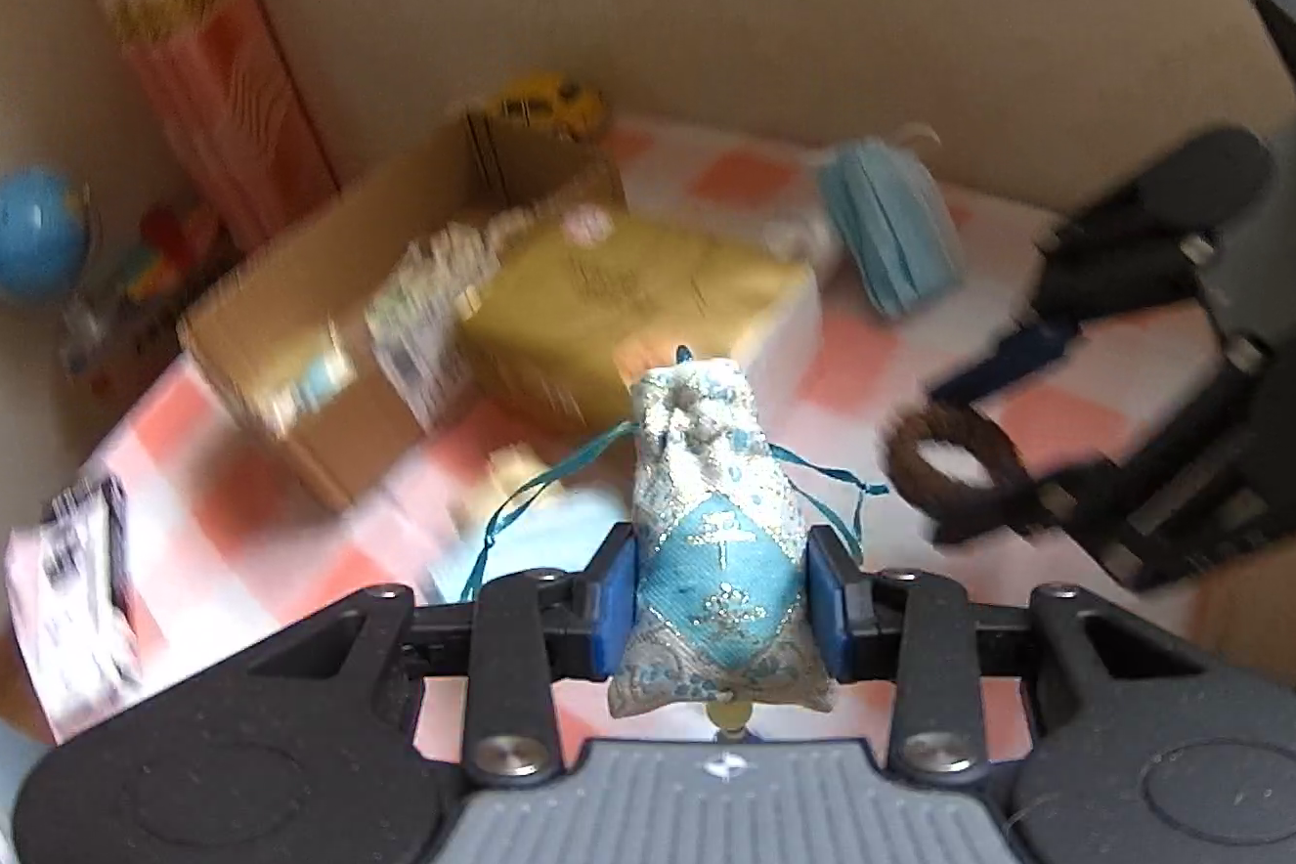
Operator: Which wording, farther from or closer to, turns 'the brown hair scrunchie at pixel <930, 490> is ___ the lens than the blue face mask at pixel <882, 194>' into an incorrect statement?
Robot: farther from
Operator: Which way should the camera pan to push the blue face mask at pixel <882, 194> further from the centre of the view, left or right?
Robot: left
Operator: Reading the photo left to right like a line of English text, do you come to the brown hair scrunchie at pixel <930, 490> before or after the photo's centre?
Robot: after
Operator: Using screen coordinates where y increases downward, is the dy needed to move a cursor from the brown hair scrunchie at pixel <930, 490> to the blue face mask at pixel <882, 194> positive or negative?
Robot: negative
